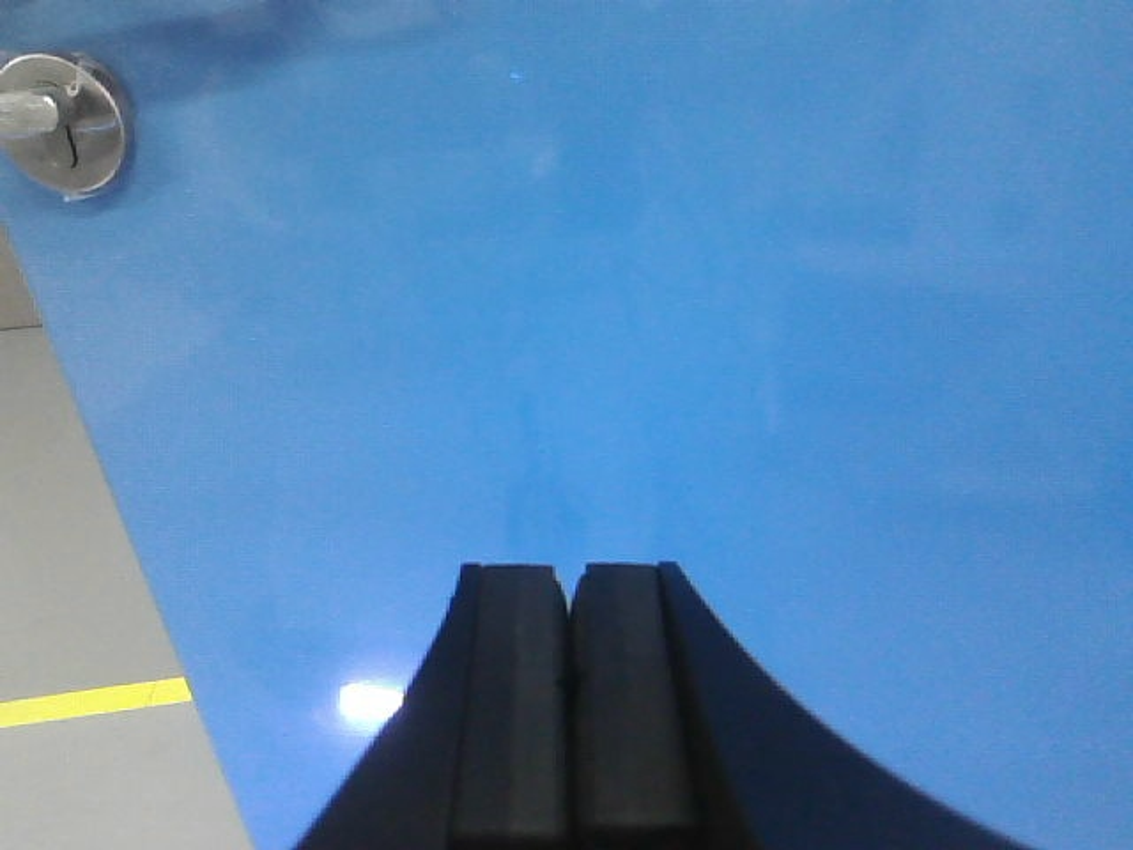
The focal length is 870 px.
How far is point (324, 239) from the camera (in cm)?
37.3
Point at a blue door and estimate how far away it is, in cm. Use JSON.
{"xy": [673, 301], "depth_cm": 38.9}
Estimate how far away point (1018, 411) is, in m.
0.42
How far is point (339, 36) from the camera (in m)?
0.34
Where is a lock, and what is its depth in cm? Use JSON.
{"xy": [69, 130], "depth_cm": 34.1}
